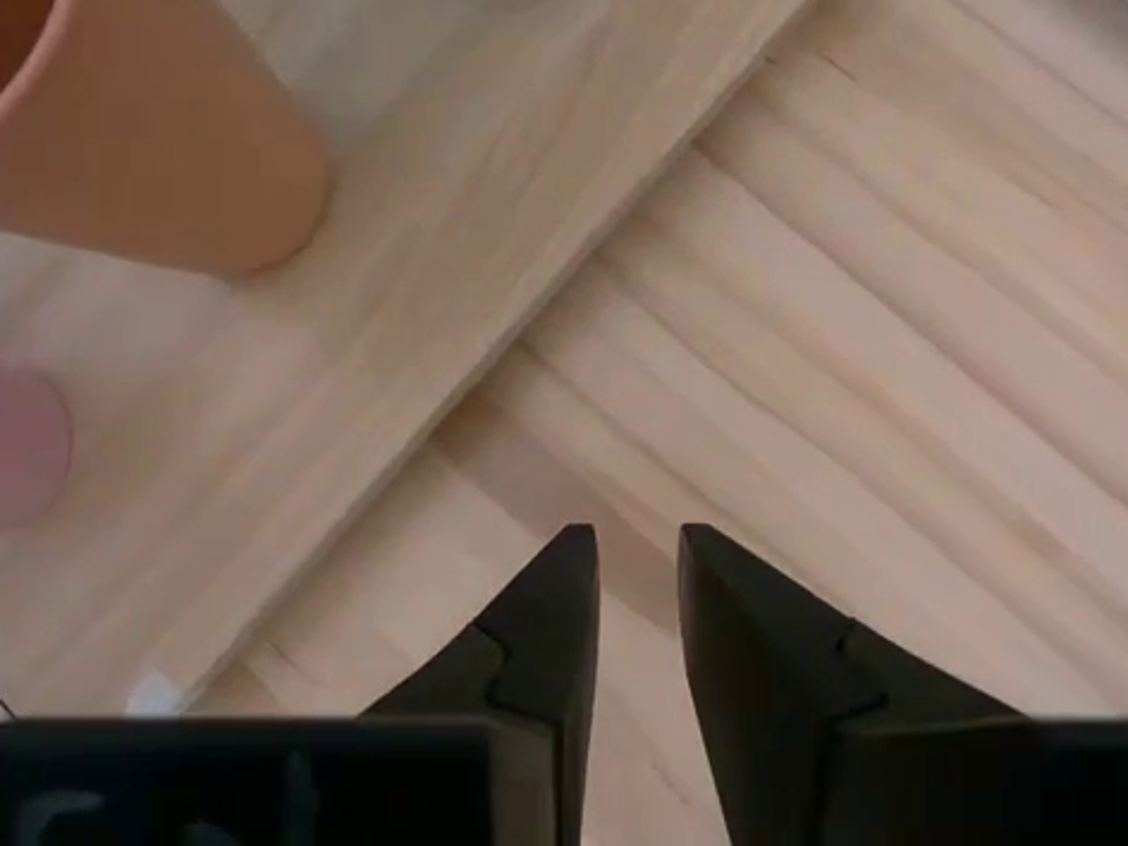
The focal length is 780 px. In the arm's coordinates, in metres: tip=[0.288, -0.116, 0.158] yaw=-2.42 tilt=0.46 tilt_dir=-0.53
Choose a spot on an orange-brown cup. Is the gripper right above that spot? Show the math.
Orange-brown cup: pixel (106, 106)
Going straight down, the gripper lands at: (680, 510)
Gap right in the image ≈ -0.101 m
Gap up in the image ≈ 0.079 m
Image right, in the arm's axes = (cos(yaw), sin(yaw)) = (cos(-2.42), sin(-2.42)) = (-0.751, -0.661)
Image up, in the arm's axes = (-sin(yaw), cos(yaw)) = (0.661, -0.751)
Move = gap right * image right + gap up * image up = -0.101 * (-0.751, -0.661) + 0.079 * (0.661, -0.751) = (0.128, 0.007) m
Target = tip + move = (0.288, -0.116) + (0.128, 0.007) = (0.416, -0.109) m
Distance to move = sqrt(0.128^2 + 0.007^2) = 0.128 m
Lined up (within 0.02 m)? 0.128 >= 0.02, so no
